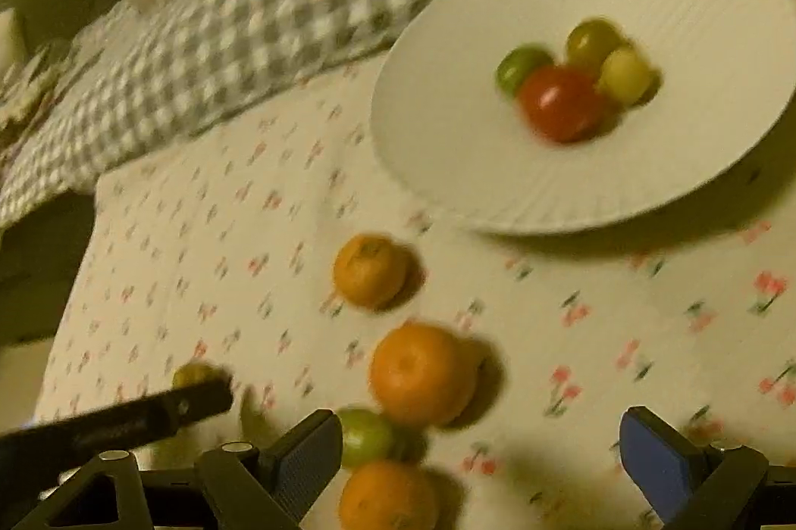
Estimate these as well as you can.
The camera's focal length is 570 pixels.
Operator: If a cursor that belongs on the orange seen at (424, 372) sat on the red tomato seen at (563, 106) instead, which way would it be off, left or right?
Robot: Right
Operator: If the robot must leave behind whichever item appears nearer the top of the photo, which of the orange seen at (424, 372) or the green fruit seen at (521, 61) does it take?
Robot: The orange
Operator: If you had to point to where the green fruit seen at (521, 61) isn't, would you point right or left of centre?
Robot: Left
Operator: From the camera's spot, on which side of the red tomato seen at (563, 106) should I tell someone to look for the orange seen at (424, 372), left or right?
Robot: Left
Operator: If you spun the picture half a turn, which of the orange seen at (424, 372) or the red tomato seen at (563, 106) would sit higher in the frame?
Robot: The orange
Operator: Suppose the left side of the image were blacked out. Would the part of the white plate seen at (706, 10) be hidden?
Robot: No
